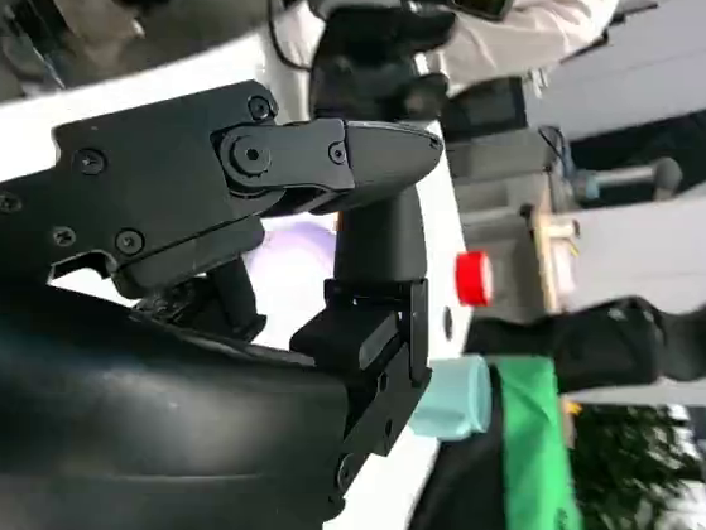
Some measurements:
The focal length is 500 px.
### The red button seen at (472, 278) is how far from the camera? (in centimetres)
About 80.0 cm

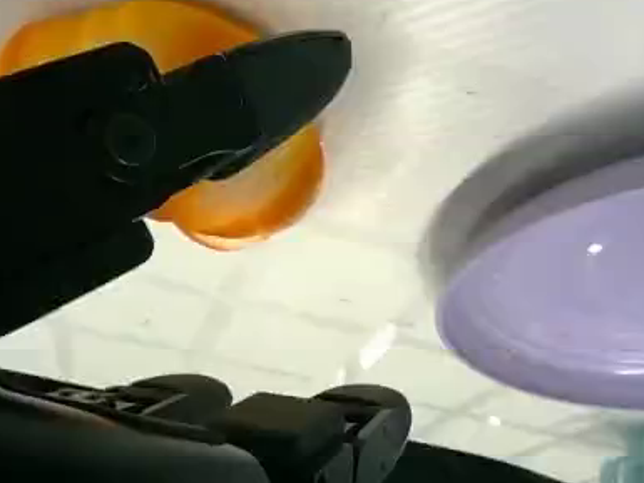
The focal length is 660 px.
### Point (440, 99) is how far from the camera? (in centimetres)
About 20.2 cm

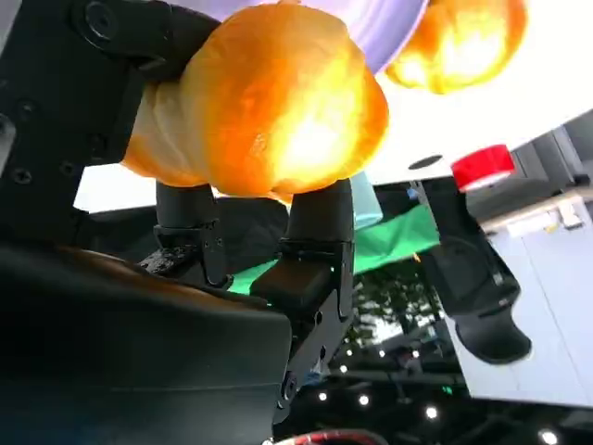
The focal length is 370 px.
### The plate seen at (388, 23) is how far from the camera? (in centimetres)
About 19.2 cm

